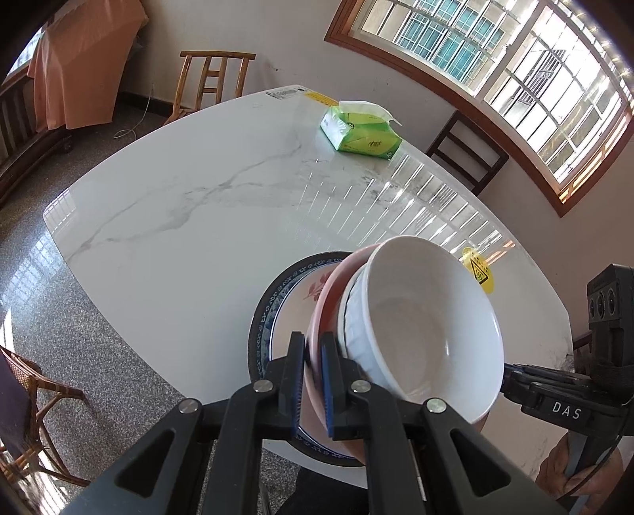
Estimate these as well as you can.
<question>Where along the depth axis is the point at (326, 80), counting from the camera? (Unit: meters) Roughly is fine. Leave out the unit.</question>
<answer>0.90</answer>
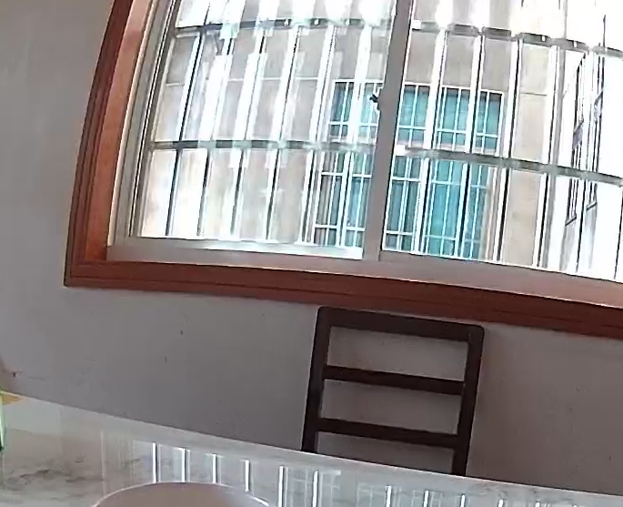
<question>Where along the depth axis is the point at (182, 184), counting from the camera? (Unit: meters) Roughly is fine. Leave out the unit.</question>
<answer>1.52</answer>
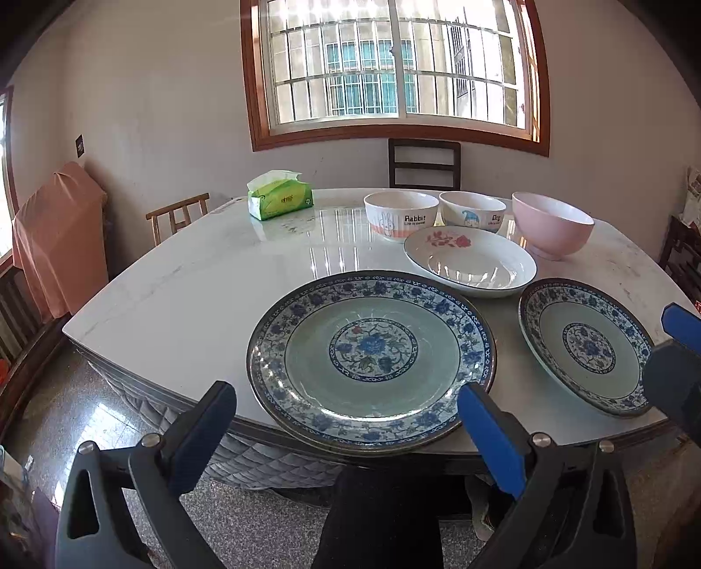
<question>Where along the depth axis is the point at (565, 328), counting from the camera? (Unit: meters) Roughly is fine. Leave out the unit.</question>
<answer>0.21</answer>
